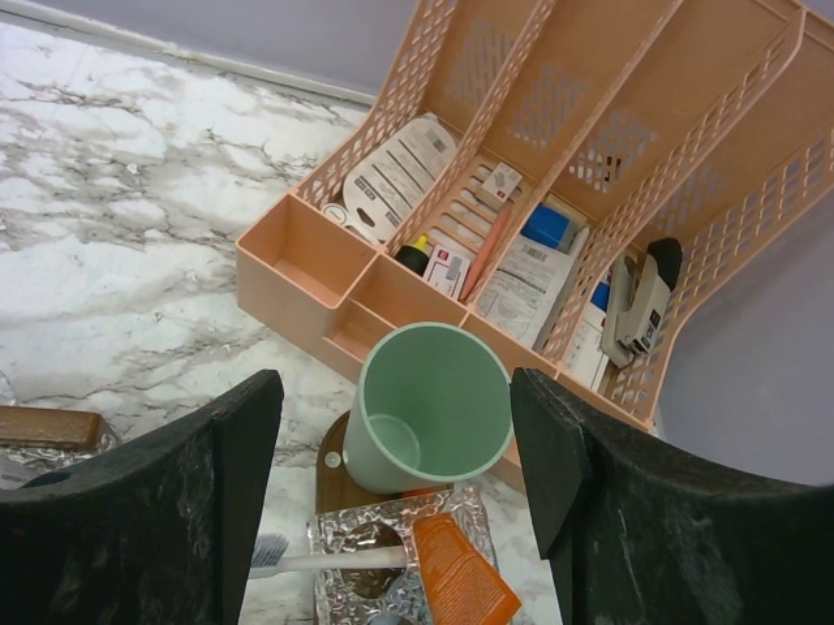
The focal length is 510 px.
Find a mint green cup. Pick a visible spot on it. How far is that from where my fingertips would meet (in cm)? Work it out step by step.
Where the fingertips would meet: pixel (395, 378), depth ≈ 14.9 cm
Mint green cup: pixel (430, 423), depth ≈ 36.4 cm
Forward = object depth − fingertip depth = 36.4 − 14.9 = 21.5 cm
Right of the fingertips ≈ 1.5 cm
Down from the fingertips ≈ 5.9 cm
Distance = √(forward² + right² + down²) = √(21.5² + 1.5² + 5.9²) = 22.3 cm
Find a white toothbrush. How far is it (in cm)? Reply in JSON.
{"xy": [270, 563], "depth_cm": 21.1}
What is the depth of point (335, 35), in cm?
54.0
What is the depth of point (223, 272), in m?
0.432
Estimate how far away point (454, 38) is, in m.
0.498
